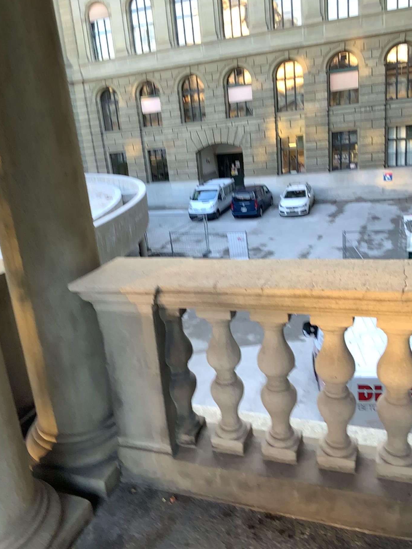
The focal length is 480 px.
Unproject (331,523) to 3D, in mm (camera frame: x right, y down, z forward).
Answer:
(495, 977, 1904)

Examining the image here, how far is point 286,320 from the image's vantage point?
1839 millimetres

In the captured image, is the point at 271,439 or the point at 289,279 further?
the point at 271,439

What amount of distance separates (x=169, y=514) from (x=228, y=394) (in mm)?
565

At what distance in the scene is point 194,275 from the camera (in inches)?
72.3

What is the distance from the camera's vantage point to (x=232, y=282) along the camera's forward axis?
179 cm

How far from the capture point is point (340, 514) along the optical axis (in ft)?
6.18

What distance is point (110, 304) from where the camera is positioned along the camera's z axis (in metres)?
1.96

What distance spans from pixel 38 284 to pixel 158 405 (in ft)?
2.40

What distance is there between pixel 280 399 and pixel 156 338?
56 centimetres

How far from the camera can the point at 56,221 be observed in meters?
2.00

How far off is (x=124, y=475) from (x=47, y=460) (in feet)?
1.18

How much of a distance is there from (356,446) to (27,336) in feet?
4.94

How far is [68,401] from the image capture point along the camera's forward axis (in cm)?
220

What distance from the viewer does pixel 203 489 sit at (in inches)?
82.7

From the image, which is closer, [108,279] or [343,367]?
[343,367]

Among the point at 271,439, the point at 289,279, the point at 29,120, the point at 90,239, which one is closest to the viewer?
the point at 289,279

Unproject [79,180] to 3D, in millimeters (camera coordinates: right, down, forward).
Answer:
(-549, -407, 2066)

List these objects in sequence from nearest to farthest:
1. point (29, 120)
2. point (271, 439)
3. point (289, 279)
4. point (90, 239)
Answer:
point (289, 279) → point (29, 120) → point (271, 439) → point (90, 239)

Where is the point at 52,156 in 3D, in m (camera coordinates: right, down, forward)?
(-0.62, -0.48, 1.92)

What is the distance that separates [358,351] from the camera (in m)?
1.76

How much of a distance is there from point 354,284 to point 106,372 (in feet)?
3.90
